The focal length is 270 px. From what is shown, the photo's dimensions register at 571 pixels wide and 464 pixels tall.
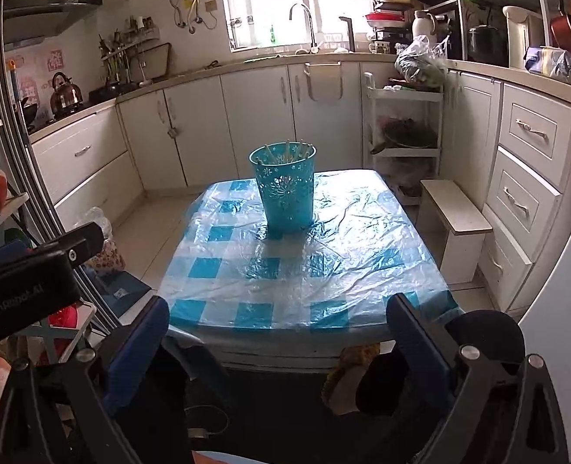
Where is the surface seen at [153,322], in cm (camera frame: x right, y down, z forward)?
(-5.5, 3.8, 9.9)

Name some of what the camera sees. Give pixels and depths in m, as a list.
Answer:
- holder [285, 193]: 0.500 m

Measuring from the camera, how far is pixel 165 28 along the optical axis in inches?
56.85

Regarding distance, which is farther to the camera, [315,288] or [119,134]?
[119,134]

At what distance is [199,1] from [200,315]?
207.7 centimetres

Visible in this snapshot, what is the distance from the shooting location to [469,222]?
0.773m

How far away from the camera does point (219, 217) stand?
0.633 m

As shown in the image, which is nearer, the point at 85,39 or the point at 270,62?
the point at 270,62

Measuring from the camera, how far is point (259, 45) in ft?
5.203

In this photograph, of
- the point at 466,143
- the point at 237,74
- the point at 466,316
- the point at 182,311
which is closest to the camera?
the point at 466,316

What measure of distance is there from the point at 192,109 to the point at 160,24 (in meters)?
0.963

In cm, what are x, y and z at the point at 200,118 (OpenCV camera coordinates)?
(-48.9, -65.2, 139.4)

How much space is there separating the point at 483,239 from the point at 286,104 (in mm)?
1132

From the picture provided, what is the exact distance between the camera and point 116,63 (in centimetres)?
147.5

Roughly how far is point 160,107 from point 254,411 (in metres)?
1.589

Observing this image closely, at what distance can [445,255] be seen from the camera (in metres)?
0.810

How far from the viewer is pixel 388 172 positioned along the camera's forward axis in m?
1.246

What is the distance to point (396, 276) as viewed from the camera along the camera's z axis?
0.415 metres
